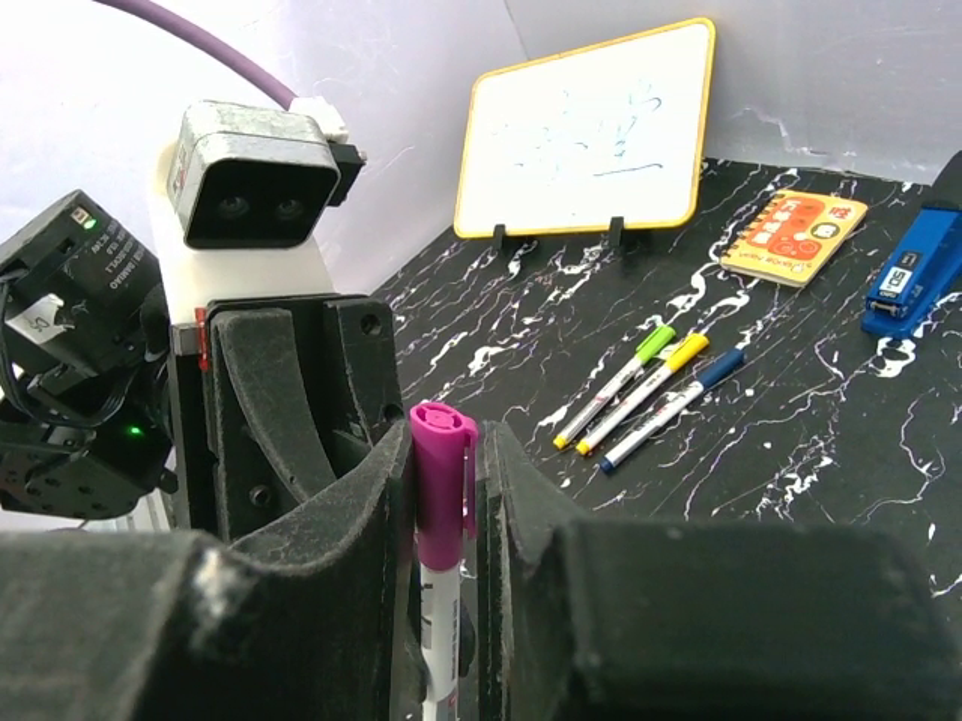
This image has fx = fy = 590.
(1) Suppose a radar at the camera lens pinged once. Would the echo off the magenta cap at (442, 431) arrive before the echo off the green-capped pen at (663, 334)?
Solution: yes
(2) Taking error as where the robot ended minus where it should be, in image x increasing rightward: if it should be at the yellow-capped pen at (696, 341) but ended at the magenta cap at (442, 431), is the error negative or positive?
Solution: negative
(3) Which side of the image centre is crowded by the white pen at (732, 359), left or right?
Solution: right
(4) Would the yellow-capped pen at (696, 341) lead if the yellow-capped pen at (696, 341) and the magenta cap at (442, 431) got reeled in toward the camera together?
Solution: no
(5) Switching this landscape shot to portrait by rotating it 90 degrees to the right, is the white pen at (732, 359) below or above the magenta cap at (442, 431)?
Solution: below
